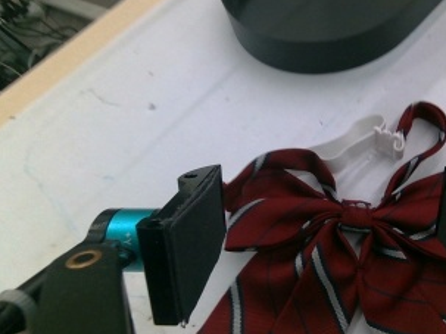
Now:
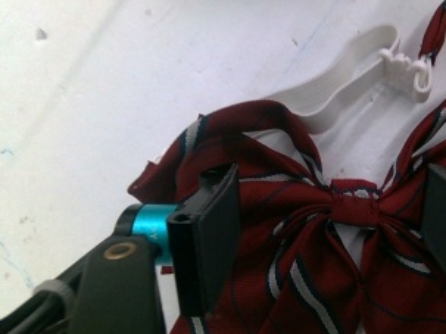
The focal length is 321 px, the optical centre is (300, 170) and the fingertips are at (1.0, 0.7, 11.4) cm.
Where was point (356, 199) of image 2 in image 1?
[358, 208]
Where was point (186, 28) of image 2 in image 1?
[251, 109]
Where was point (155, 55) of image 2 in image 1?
[228, 123]
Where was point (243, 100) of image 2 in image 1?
[289, 148]
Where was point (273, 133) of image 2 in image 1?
[304, 173]
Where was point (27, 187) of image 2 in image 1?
[117, 203]
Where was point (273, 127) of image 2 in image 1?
[305, 168]
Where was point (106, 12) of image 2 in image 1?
[199, 97]
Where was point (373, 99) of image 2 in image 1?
[369, 158]
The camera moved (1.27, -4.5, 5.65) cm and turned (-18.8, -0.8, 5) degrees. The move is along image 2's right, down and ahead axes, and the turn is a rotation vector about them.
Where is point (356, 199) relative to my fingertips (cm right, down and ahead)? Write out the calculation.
In image 1: (358, 208)
Lens distortion: small
With the camera's turn undone = (358, 208) rotated by (18.8, 0.8, -5) degrees = (362, 96)
Shift in y = 96 - 199 = -103 px
Pixels from centre = 96 - 170 = -74 px
Depth = (focal length * move down - pixels from centre * move ahead) / shift = (321 * (-4.5) - (-74) * 5.65) / (-103) = (-1444.5 - (-418.1)) / (-103) = -1026.4 / (-103) = 10.0 cm
Right of the camera = (x - centre x) * depth / focal length = (356 - 300) * 10.0 / 321 = 1.7 cm
Down from the camera = (y - centre y) * depth / focal length = (199 - 170) * 10.0 / 321 = 0.9 cm
Offset = (right, down, depth) - fingertips = (1.7, 0.9, 10.0) - (1.0, 0.7, 11.4) = (0.7, 0.2, -1.4) cm
Is that point where the fingertips would close? yes
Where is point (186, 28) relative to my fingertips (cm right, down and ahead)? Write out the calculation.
In image 1: (251, 109)
Lens distortion: small
With the camera's turn undone = (251, 109) rotated by (18.8, 0.8, -5) degrees = (239, -6)
Shift in x = 239 - 186 = 53 px
Pixels from centre = 239 - 300 = -61 px
Depth = (focal length * move right - pixels from centre * move ahead) / shift = (321 * 1.27 - (-61) * 5.65) / 53 = (407.67 - (-344.65)) / 53 = 752.32 / 53 = 14.2 cm
Right of the camera = (x - centre x) * depth / focal length = (186 - 300) * 14.2 / 321 = -5.0 cm
Down from the camera = (y - centre y) * depth / focal length = (28 - 170) * 14.2 / 321 = -6.3 cm
Offset = (right, down, depth) - fingertips = (-5.0, -6.3, 14.2) - (1.0, 0.7, 11.4) = (-6.0, -7.0, 2.8) cm
Is that point where the fingertips would close? no
